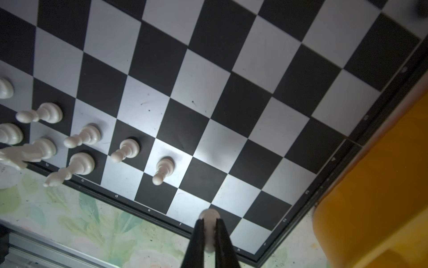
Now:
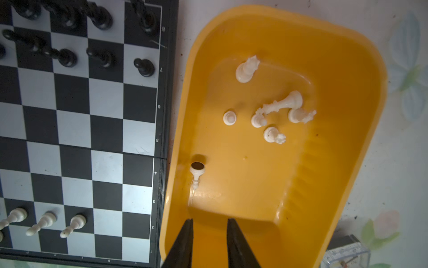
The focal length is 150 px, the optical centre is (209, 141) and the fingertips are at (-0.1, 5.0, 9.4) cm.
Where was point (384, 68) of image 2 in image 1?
out of view
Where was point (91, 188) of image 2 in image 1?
[240, 148]
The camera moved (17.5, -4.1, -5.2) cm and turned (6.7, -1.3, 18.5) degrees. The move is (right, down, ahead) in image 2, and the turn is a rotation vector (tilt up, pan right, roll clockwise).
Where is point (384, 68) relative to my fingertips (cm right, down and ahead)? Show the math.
Same point in image 1: out of view, so can't triangulate
Estimated depth ≈ 11.5 cm
Right of the camera ≈ 13.4 cm
Down from the camera ≈ -5.3 cm
From the fingertips = (right, down, depth) - fingertips = (13.4, -5.3, 11.5) - (-0.1, 5.0, 9.4) = (13.5, -10.3, 2.1) cm
If I closed now, would that point be between the fingertips? no
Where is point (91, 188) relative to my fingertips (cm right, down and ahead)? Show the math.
Same point in image 1: (240, 148)
Lens distortion: small
Corrected for the turn = (240, 148) rotated by (-6.7, 1.3, -18.5) degrees = (247, 155)
Shift in x = 247 - 91 = 156 px
Pixels from centre = 247 - 209 = 38 px
Depth = (focal length * move right - pixels from centre * move ahead) / shift = (150 * 17.5 - 38 * (-5.2)) / 156 = (2625 - (-197.6)) / 156 = 2822.6 / 156 = 18.1 cm
Right of the camera ≈ -14.3 cm
Down from the camera ≈ 5.3 cm
From the fingertips = (right, down, depth) - fingertips = (-14.3, 5.3, 18.1) - (-0.1, 5.0, 9.4) = (-14.2, 0.3, 8.7) cm
If I closed now, would that point be between the fingertips? no
